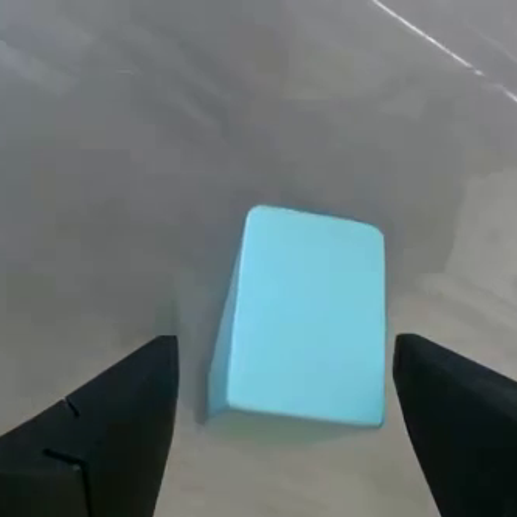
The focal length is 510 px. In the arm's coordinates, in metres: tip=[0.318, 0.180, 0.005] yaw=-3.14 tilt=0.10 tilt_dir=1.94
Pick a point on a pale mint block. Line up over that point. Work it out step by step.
Pale mint block: at (300, 317)
Where the gripper would land: (300, 361)
Offset right in the image ≈ -0.002 m
Offset up in the image ≈ 0.017 m
Image right, in the arm's axes = (cos(yaw), sin(yaw)) = (cos(-3.14), sin(-3.14)) = (-1.000, -0.002)
Image up, in the arm's axes = (-sin(yaw), cos(yaw)) = (0.002, -1.000)
Move = offset right × image right + offset up × image up = -0.002 × (-1.000, -0.002) + 0.017 × (0.002, -1.000) = (0.002, -0.017) m
Target = tip + move = (0.318, 0.180) + (0.002, -0.017) = (0.320, 0.163) m
Distance to move = √(0.002² + (-0.017)²) = 0.017 m
Lined up before the move (within 0.02 m)? 0.017 < 0.02, so yes
